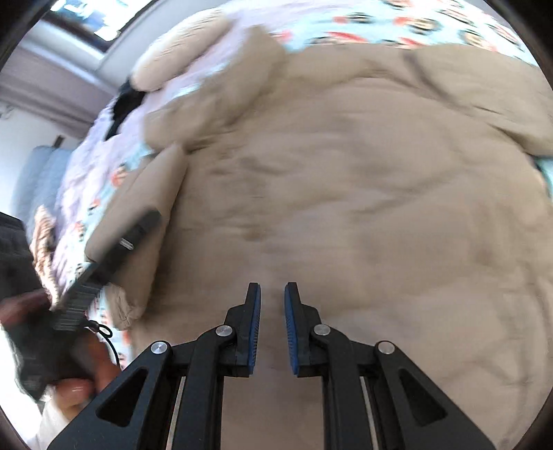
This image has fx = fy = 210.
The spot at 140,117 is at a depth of 0.477 meters.
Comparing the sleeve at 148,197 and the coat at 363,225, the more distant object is the sleeve.
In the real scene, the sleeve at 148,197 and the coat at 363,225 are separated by 0.207 meters, point to point.
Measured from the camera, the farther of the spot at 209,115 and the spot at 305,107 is the spot at 209,115.
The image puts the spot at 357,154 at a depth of 0.155 meters.
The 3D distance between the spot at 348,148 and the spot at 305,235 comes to 0.083 meters.
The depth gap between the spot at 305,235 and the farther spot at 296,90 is 0.037 meters.
